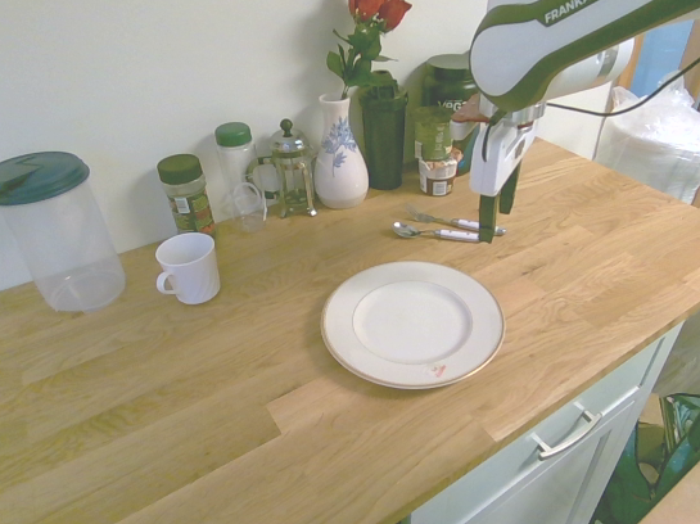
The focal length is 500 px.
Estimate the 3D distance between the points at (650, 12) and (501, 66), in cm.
13.6
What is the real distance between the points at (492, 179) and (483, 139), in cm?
5.2
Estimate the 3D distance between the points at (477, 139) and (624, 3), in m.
0.242
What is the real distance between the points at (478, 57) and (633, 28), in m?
0.149
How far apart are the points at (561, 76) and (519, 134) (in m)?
0.195
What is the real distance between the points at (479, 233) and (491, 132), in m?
0.174
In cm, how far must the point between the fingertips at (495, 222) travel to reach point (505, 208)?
4.1
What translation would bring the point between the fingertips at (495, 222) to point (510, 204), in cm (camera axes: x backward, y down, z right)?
-1.7, -2.9, 2.8
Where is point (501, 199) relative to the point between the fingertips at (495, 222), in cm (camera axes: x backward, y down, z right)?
-1.9, -3.7, 1.4
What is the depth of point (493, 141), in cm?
60.2
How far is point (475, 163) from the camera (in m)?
0.620
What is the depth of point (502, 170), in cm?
63.8
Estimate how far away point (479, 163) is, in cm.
61.7
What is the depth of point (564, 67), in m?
0.453
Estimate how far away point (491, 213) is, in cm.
69.7
